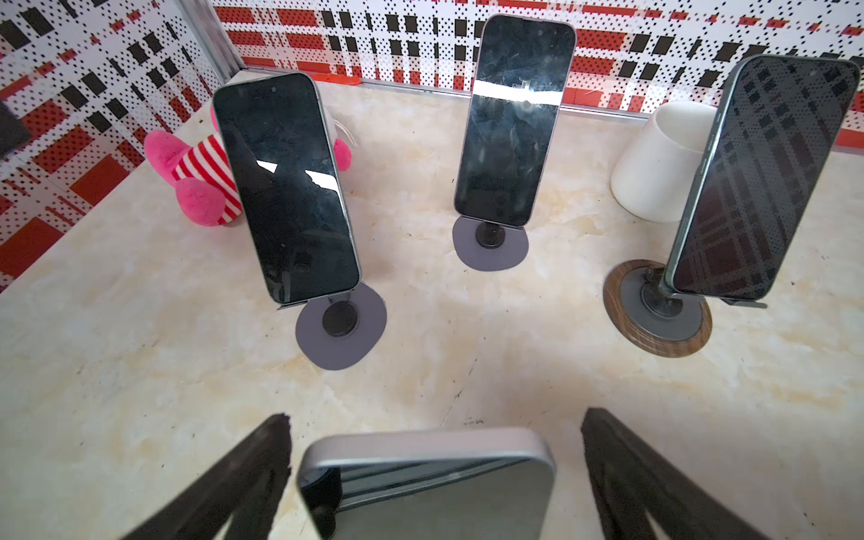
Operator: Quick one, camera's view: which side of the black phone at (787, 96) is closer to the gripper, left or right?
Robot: Left.
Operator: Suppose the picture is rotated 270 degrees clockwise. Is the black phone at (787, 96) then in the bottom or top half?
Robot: Top.
